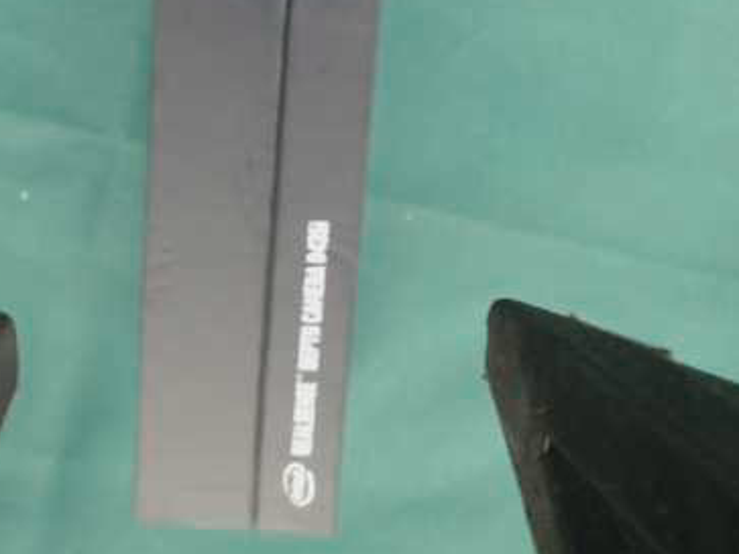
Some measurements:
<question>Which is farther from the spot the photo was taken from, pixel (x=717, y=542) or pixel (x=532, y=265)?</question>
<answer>pixel (x=532, y=265)</answer>
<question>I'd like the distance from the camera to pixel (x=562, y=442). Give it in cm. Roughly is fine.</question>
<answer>14 centimetres</answer>
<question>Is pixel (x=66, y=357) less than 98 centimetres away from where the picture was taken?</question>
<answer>yes</answer>
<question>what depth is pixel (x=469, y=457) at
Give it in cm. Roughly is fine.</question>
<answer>43 centimetres</answer>
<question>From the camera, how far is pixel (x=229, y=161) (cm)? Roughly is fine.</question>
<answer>31 centimetres</answer>
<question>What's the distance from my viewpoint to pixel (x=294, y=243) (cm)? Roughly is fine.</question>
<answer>32 centimetres</answer>
